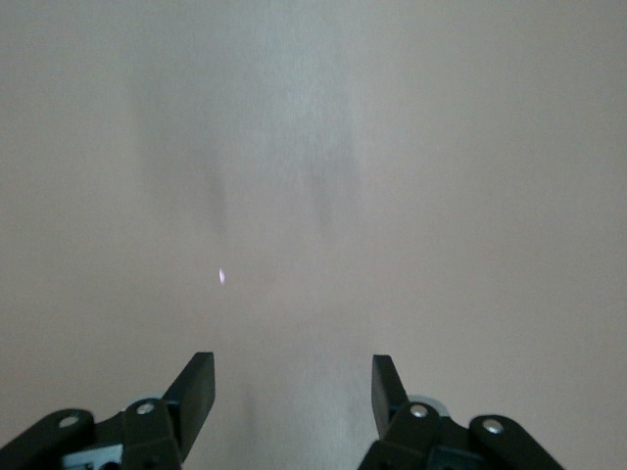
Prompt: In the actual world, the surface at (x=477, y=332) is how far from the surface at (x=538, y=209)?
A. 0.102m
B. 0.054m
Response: A. 0.102m

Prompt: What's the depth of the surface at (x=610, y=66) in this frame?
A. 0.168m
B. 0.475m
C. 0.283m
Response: C. 0.283m

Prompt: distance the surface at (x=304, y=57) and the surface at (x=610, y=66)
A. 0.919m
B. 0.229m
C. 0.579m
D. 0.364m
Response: B. 0.229m

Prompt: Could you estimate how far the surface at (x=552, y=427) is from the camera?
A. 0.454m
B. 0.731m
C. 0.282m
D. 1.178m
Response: C. 0.282m

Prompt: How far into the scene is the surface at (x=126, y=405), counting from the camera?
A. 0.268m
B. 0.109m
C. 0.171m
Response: A. 0.268m

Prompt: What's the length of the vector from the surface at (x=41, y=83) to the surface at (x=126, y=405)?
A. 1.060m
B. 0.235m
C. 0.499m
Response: B. 0.235m

